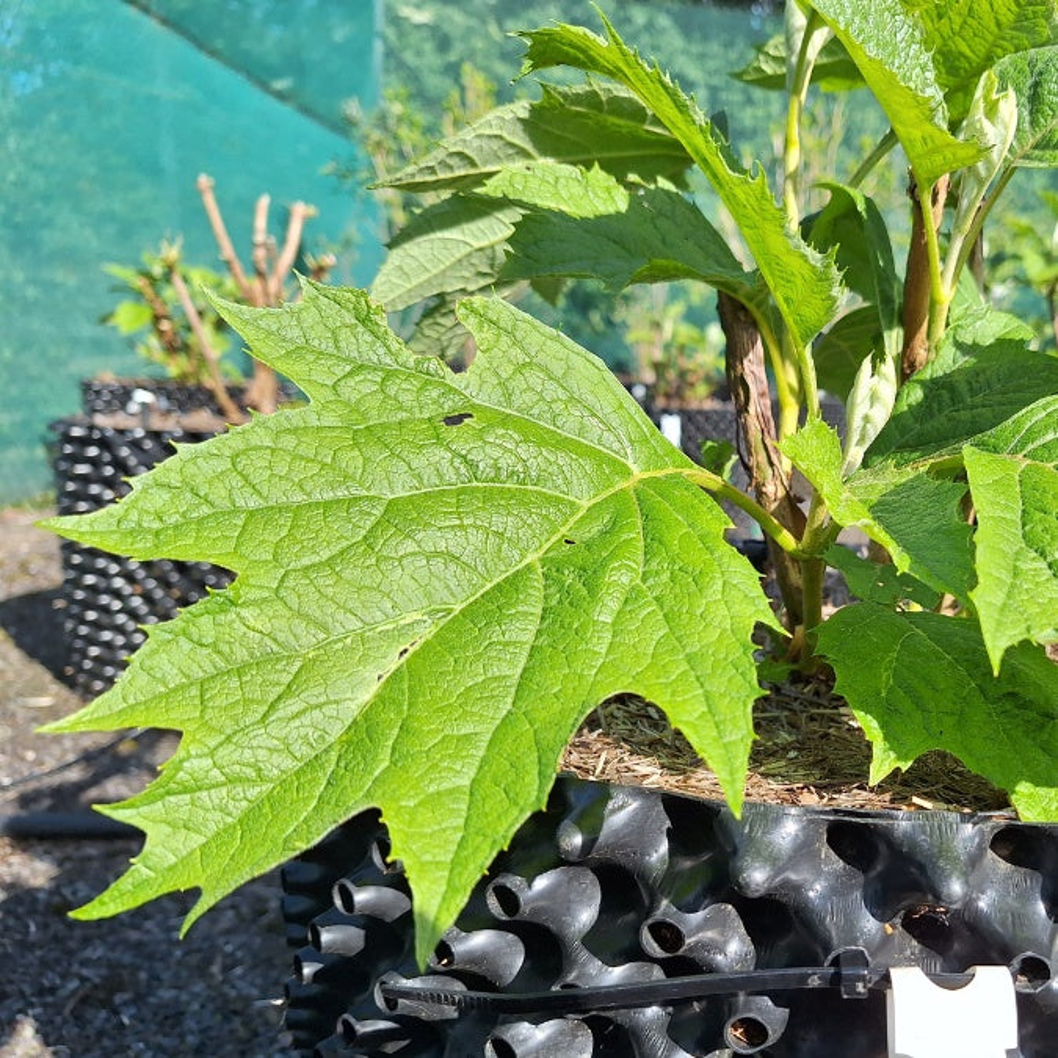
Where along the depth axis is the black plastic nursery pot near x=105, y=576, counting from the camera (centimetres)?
153.8 cm

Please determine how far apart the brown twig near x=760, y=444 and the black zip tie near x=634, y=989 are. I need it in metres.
0.234 m

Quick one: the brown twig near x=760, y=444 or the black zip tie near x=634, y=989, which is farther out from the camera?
the brown twig

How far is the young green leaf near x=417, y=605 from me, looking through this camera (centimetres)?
51.7 cm

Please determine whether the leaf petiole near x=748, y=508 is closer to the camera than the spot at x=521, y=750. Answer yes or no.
no

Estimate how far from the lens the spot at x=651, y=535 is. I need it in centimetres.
53.4 cm

